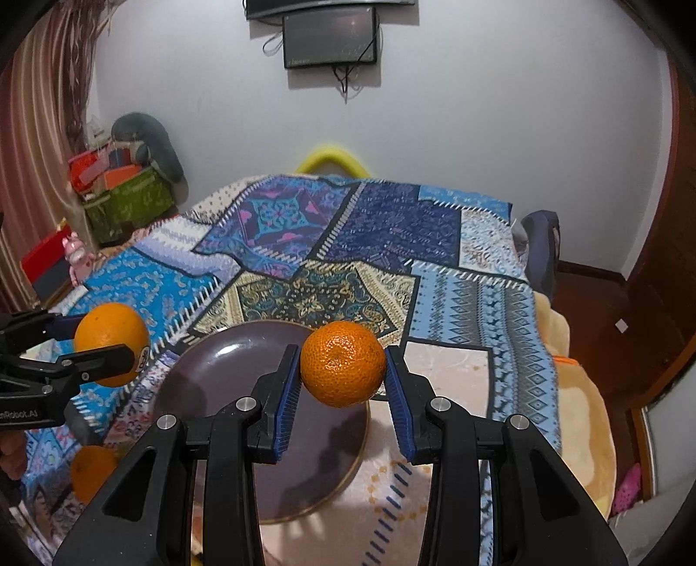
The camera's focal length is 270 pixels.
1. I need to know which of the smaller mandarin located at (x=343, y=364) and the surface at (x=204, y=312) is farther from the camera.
The surface at (x=204, y=312).
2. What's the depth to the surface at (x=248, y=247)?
~39.0 centimetres.
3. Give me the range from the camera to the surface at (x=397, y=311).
~30.9 centimetres.
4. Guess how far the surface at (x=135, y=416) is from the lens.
~19.0 centimetres.
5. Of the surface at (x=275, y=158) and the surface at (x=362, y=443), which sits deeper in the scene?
The surface at (x=275, y=158).
